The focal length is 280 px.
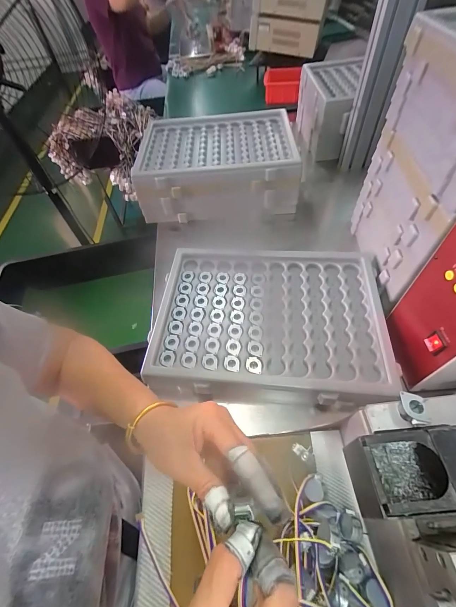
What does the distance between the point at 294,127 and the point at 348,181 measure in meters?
0.39

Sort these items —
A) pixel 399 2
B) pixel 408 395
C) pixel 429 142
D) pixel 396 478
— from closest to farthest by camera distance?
pixel 396 478 → pixel 408 395 → pixel 429 142 → pixel 399 2

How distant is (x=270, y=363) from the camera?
44.6 centimetres

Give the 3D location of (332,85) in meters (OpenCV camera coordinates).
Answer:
(0.323, -0.675, 0.853)

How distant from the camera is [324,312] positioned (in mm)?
498

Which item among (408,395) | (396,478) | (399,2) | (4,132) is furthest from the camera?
(4,132)

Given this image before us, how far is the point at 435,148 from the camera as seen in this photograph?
0.38 meters

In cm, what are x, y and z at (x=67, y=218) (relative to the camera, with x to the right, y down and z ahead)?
(-70.3, -37.3, 121.1)

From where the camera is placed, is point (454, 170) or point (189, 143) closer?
point (454, 170)

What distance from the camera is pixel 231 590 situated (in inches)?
6.10

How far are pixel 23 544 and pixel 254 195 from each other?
0.69 metres

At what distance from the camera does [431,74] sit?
0.38 m

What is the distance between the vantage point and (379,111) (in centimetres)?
72.1

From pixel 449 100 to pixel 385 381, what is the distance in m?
0.38

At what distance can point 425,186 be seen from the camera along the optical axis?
39.0 centimetres

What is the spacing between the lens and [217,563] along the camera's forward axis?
0.16 m

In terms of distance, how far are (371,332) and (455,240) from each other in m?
0.20

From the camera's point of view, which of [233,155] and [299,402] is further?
[233,155]

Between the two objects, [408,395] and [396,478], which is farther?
[408,395]

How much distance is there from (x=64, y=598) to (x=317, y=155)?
3.428 ft

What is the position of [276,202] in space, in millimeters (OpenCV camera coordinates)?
(123, -258, 707)

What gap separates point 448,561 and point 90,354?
362 mm

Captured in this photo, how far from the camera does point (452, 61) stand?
336 mm
